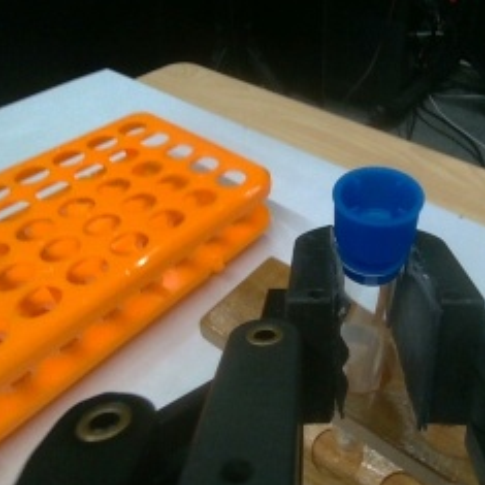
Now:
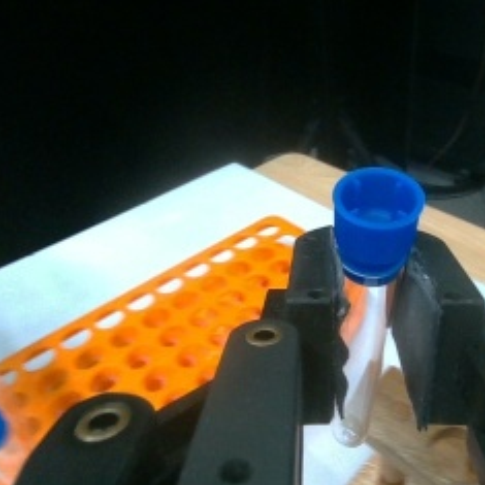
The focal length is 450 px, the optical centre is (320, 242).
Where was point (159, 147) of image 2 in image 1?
[35, 74]
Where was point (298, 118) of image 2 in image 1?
[202, 48]
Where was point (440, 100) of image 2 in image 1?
[354, 29]
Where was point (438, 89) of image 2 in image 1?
[351, 17]
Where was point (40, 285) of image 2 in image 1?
out of view
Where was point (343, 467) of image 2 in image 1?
hidden
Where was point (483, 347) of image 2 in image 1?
on the gripper
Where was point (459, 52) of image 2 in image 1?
out of view
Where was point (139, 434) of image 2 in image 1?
on the gripper
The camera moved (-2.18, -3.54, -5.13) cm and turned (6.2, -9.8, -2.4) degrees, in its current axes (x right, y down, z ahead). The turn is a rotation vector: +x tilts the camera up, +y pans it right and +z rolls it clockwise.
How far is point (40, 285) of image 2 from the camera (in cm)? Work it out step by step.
In image 1: out of view, so can't triangulate
Depth ≈ 40.2 cm
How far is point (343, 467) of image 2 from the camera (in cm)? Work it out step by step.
In image 1: hidden, so can't triangulate
Depth ≈ 25.7 cm
